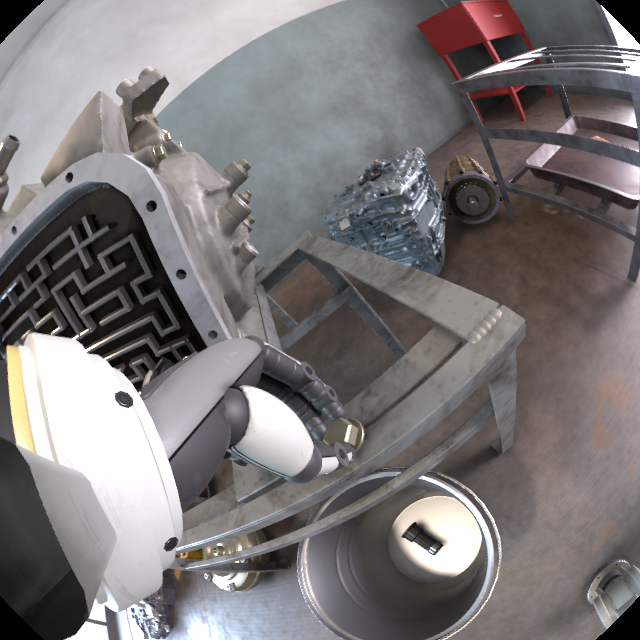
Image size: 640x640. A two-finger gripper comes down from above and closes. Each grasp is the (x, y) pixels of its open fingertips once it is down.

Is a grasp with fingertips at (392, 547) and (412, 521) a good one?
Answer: No

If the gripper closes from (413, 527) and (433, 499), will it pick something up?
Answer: No

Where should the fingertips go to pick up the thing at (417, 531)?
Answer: [[419, 547], [434, 530]]

